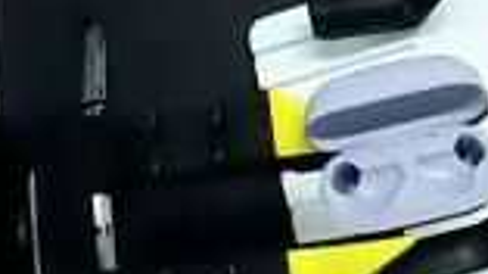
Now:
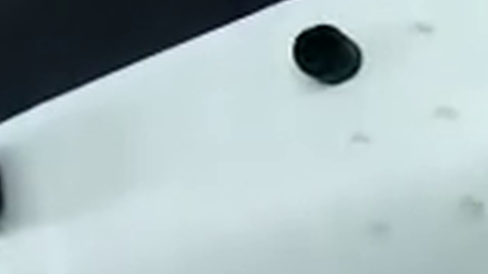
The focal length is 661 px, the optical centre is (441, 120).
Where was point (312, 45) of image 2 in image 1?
out of view
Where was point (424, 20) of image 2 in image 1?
out of view
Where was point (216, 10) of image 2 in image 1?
out of view
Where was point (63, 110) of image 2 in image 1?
out of view
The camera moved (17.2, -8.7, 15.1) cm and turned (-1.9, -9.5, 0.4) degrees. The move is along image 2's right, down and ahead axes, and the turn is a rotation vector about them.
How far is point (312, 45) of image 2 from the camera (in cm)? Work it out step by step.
In image 1: out of view, so can't triangulate
Depth ~ 14.0 cm
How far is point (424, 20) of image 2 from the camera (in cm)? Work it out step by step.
In image 1: out of view, so can't triangulate
Depth ~ 14.5 cm
